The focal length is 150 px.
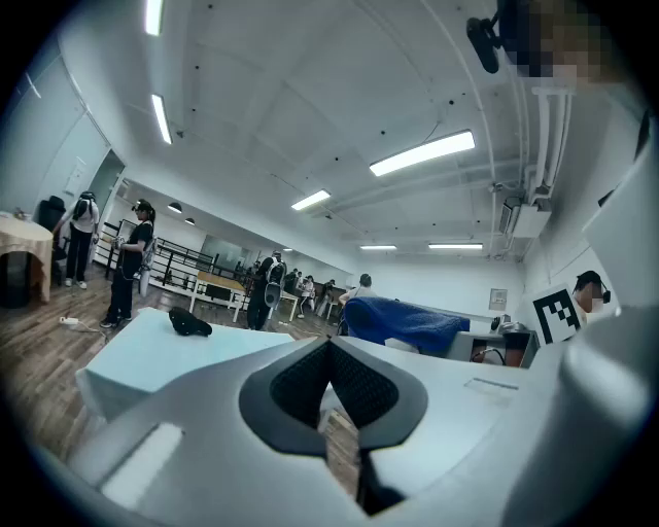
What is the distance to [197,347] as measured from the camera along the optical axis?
2.045ft

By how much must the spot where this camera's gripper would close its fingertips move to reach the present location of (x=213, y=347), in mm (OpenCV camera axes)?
(-663, 444, 592)

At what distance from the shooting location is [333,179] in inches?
127.81

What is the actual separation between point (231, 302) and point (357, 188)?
4170 mm

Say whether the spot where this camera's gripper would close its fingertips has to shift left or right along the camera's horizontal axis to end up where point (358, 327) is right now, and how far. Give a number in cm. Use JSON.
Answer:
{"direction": "right", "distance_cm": 2.8}

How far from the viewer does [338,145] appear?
239.8cm

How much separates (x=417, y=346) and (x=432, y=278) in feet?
17.632

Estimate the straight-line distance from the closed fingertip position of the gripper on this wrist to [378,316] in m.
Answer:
0.066

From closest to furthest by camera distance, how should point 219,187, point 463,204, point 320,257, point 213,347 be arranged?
point 213,347 → point 463,204 → point 219,187 → point 320,257

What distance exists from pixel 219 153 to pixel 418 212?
4976mm

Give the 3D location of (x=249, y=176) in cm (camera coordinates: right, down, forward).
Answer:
(-212.6, -227.4, 364.8)

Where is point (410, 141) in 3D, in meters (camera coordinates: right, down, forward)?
(1.242, -1.813, 1.865)

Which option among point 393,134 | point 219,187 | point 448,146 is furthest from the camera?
point 219,187

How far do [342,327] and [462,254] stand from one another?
4402 millimetres

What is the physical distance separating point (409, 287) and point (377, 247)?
1827 mm

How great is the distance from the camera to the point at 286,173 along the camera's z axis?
3.397 m

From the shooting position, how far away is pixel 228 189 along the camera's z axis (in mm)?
3397

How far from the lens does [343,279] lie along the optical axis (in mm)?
6490

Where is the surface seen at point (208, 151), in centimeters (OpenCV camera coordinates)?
(-296.5, -269.6, 280.7)

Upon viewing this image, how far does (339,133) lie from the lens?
2.154 metres

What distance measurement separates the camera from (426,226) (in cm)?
360.0

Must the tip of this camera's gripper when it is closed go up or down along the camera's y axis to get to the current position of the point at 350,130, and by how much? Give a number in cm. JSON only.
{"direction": "up", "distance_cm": 213.8}

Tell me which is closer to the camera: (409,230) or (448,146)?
(448,146)

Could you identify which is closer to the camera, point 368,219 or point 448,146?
point 448,146

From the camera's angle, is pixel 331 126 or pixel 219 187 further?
pixel 219 187

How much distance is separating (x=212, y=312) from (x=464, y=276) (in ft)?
21.669

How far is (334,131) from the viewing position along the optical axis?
2.141 meters
